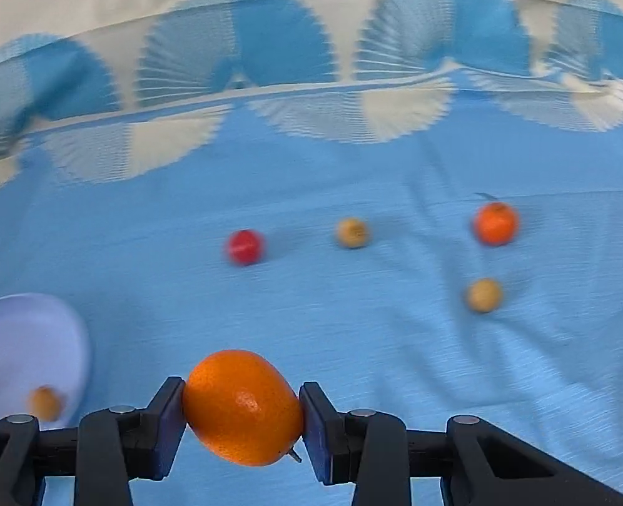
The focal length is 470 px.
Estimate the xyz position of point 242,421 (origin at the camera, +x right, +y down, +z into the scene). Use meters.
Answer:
(-0.017, 0.044, 0.116)

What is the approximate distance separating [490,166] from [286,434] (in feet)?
1.39

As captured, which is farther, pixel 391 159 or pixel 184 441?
pixel 391 159

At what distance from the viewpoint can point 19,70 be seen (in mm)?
522

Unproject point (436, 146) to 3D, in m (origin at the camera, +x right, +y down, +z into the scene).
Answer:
(0.139, -0.116, 0.494)

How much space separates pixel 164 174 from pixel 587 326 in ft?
1.48

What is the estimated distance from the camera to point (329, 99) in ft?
1.89

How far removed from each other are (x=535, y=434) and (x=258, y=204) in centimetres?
31.9

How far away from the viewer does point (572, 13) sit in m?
0.57

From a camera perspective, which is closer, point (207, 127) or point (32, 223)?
point (32, 223)

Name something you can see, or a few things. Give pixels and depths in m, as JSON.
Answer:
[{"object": "blue cloth", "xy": [312, 313], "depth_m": 0.356}]

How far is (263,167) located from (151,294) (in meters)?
0.19

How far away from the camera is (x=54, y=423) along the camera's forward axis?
0.927 feet

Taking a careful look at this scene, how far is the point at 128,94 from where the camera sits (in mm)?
582

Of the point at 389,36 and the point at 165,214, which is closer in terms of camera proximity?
the point at 165,214

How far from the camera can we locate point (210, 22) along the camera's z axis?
55.0 cm

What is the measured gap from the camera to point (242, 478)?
10.36 inches

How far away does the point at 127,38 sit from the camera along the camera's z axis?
1.764 feet
